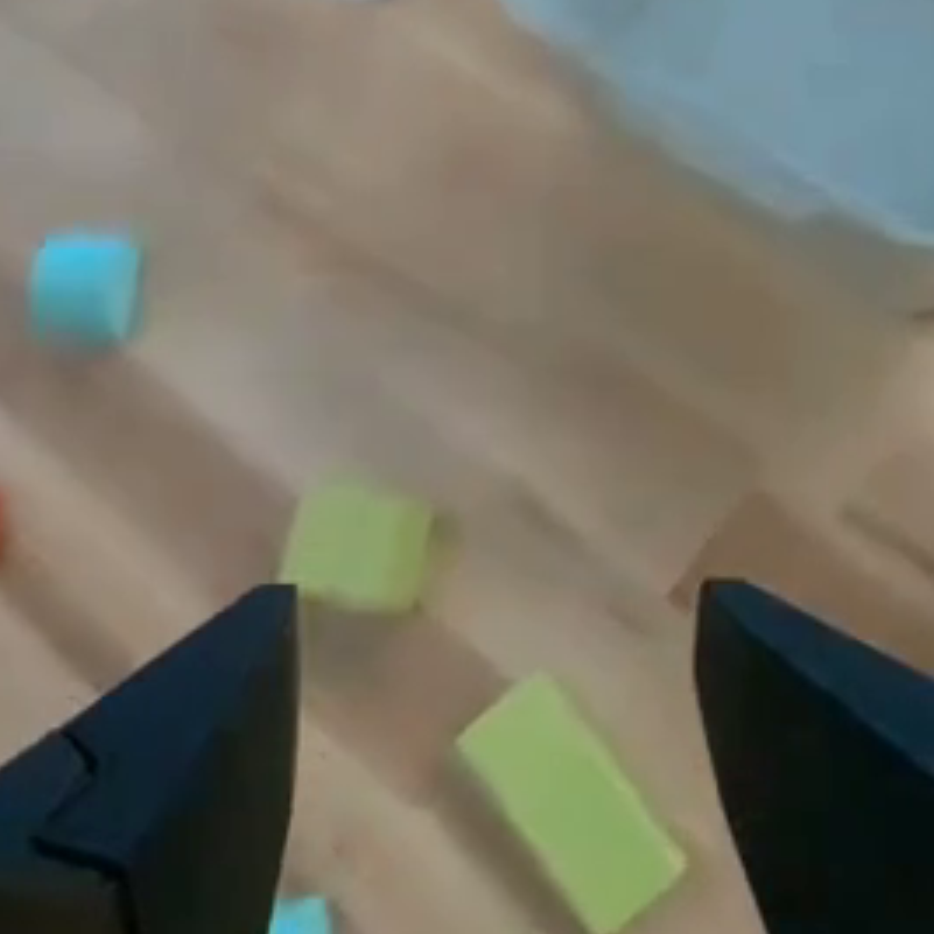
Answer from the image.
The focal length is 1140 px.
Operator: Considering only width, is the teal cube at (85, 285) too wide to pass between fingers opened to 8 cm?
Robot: No.
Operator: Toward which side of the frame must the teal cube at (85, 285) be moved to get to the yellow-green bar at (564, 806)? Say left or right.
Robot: right
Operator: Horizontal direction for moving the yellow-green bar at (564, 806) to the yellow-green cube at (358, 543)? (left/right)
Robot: left
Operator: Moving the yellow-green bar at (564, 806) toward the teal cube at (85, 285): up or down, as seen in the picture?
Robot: up
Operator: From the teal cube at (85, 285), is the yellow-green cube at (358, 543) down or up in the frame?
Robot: down
